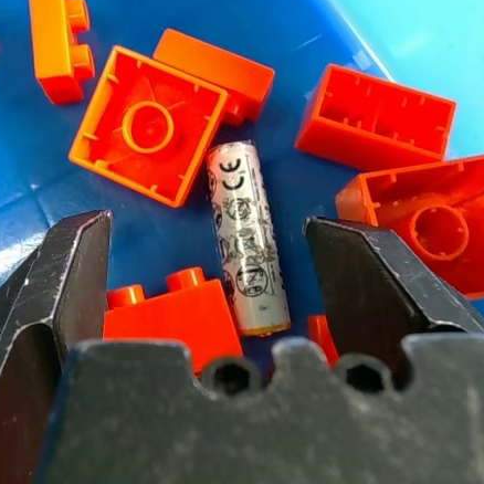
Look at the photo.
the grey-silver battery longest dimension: 6 centimetres
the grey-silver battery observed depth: 12 centimetres
